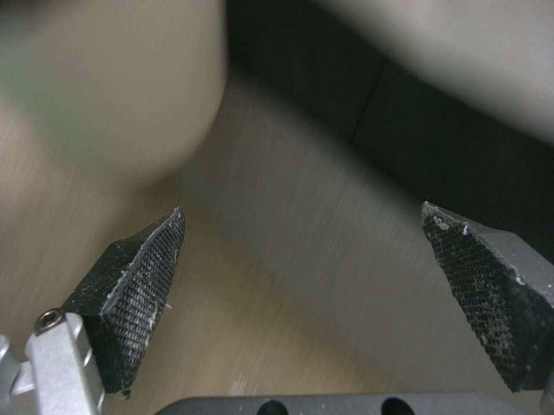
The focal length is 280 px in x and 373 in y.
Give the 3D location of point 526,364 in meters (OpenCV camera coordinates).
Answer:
(0.065, 0.031, 0.073)

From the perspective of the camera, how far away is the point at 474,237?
0.291 ft

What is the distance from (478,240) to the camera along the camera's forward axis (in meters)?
0.087

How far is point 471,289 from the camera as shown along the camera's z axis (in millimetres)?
91

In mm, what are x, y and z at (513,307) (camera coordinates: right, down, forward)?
(64, 20, 75)

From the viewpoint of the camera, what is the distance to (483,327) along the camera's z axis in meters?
0.087

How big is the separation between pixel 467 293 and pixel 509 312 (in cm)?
1.6

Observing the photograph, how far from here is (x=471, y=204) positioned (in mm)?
263

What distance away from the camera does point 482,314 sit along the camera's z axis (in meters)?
0.087

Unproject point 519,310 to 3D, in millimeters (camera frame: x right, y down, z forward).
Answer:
(64, 21, 74)

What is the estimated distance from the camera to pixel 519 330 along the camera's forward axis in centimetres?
7.4

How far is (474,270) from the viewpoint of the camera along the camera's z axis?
0.089 m

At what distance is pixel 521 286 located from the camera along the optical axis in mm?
72
